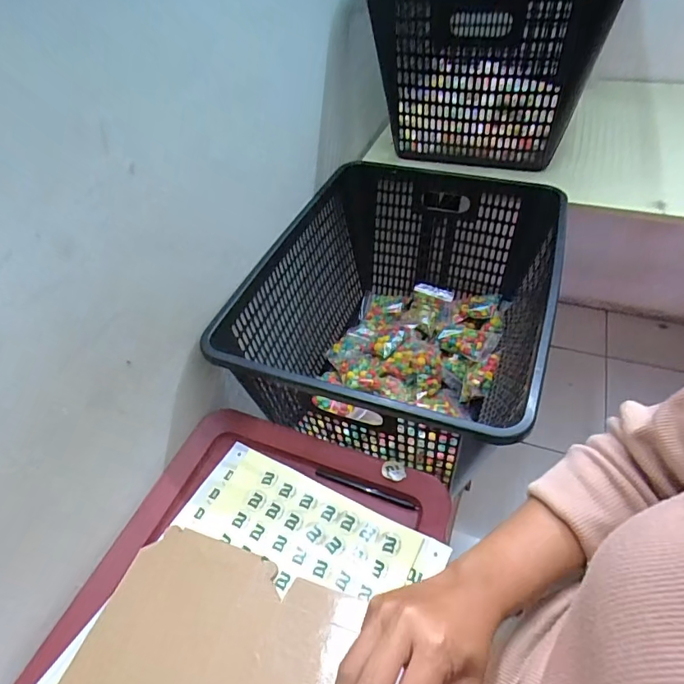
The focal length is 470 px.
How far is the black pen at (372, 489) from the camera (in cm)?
60.5
